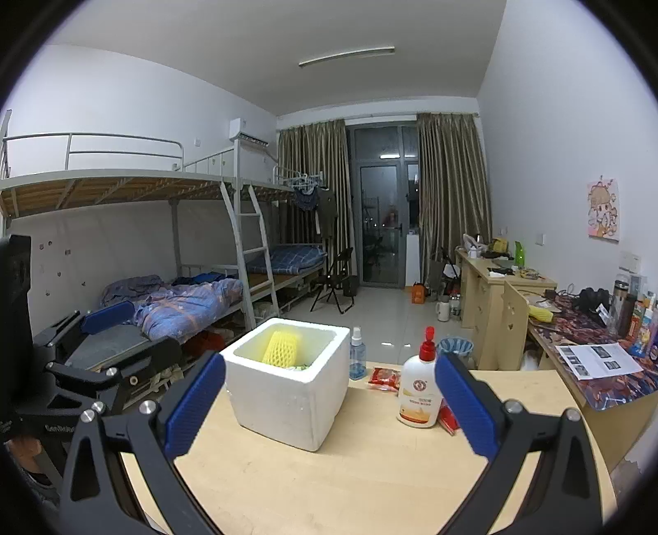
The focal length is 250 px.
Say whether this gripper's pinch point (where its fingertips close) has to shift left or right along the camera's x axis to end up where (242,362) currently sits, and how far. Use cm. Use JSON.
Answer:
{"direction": "left", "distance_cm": 13.5}

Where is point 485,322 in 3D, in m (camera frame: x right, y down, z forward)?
(1.109, 0.296, 1.543)

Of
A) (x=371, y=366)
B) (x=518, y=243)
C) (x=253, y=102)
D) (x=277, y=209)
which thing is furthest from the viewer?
(x=277, y=209)

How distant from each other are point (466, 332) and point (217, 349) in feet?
7.692

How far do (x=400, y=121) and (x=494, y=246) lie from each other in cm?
236.0

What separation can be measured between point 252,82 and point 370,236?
299.8cm

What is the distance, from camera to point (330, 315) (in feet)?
9.794

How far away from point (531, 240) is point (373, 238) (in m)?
2.525

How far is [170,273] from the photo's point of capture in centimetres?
234.2

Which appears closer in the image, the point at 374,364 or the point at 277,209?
the point at 374,364

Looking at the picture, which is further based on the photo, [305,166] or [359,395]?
[305,166]

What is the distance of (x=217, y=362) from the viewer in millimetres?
101

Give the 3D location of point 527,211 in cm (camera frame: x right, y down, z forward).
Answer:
(183.7, -64.0, 175.5)

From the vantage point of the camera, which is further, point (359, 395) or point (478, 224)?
point (478, 224)

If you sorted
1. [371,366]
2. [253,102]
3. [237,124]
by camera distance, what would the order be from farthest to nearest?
1. [253,102]
2. [237,124]
3. [371,366]

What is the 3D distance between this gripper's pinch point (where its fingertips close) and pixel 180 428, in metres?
0.084

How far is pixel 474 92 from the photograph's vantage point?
2494mm

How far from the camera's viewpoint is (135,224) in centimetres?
188.4

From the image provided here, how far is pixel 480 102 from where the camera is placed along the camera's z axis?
8.264 feet

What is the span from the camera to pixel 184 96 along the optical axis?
6.765 feet

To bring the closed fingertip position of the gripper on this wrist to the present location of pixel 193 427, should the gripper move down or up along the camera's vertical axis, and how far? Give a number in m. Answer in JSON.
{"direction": "down", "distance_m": 0.018}

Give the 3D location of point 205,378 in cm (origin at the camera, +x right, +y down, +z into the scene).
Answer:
(-5.1, 4.0, 8.9)

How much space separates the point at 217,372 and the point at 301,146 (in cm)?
440.2

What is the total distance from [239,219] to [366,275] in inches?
101.79

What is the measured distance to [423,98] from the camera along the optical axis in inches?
117.03

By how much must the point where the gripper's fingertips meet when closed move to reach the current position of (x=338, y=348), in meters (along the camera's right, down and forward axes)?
(0.014, 0.076, 0.279)

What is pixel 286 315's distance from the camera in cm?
301.5
